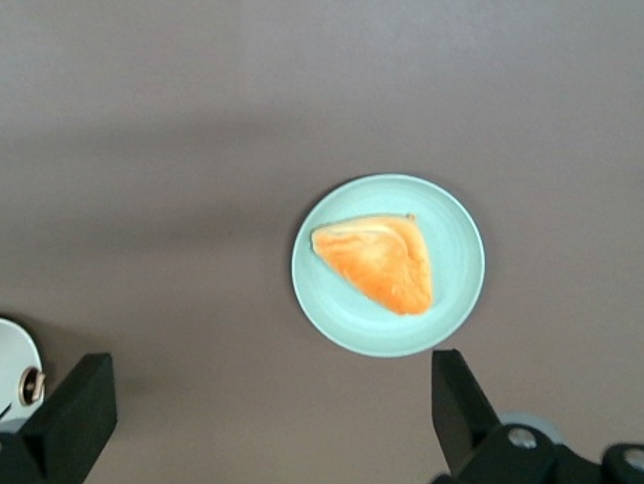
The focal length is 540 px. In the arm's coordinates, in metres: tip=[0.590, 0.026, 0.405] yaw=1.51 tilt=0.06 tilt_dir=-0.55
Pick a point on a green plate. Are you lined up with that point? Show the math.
Green plate: at (327, 308)
Going straight down, the gripper lands at: (316, 141)
Error right in the picture ≈ 0.010 m
Error up in the picture ≈ -0.178 m
Picture right, in the arm's axes = (cos(yaw), sin(yaw)) = (cos(1.51), sin(1.51)) = (0.061, 0.998)
Picture up, in the arm's axes = (-sin(yaw), cos(yaw)) = (-0.998, 0.061)
Move = error right · picture right + error up · picture up = 0.010 · (0.061, 0.998) + (-0.178) · (-0.998, 0.061) = (0.178, -0.001) m
New position = tip + move = (0.590, 0.026) + (0.178, -0.001) = (0.768, 0.025) m
Length of the move = √(0.178² + (-0.001)²) = 0.178 m
Lined up (within 0.02 m)? 0.178 ≥ 0.02, so no
